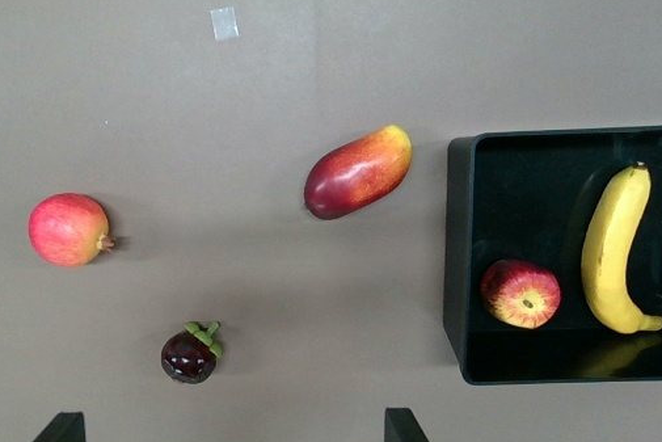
[request] Going sideways from the right border of the picture to the red fruit at pixel 70,224, would the path cross the banana's horizontal position?
[reply] yes
[request] If you widened the canvas to add room next to the banana on the side away from the red fruit at pixel 70,224, which edge would you extend, left or right?
[reply] right
[request] If the photo were rotated a quarter turn clockwise, would the apple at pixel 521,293 end up nearer the bottom or top?
[reply] bottom
[request] To set a sponge in the same half of the image as the apple, should the robot put it in the left or right half?
[reply] right
